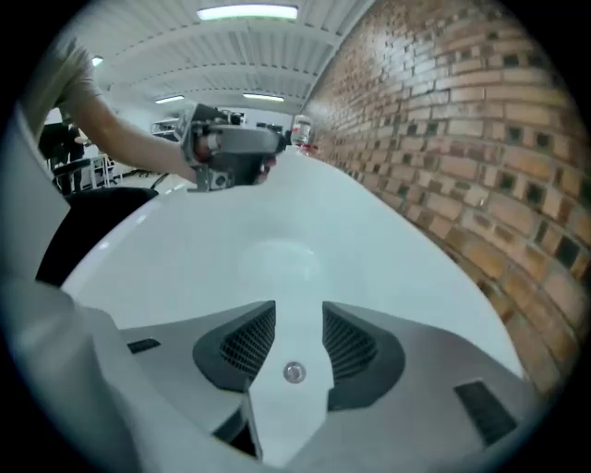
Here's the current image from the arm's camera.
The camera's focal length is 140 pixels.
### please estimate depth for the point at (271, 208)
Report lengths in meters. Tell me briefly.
The z-distance from the camera to the point at (271, 208) is 0.807m.

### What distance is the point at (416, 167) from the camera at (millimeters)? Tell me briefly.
The camera sees the point at (416, 167) at a depth of 346mm.

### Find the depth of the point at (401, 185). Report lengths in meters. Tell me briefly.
From the viewpoint of this photo, the point at (401, 185) is 0.416m away.

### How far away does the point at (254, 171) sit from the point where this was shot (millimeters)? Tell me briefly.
In this image, the depth of the point at (254, 171) is roughly 216mm.

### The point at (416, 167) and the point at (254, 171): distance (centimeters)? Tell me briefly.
Measured in 3D, the distance from the point at (416, 167) to the point at (254, 171) is 50.1cm.

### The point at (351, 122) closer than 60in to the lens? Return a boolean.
true

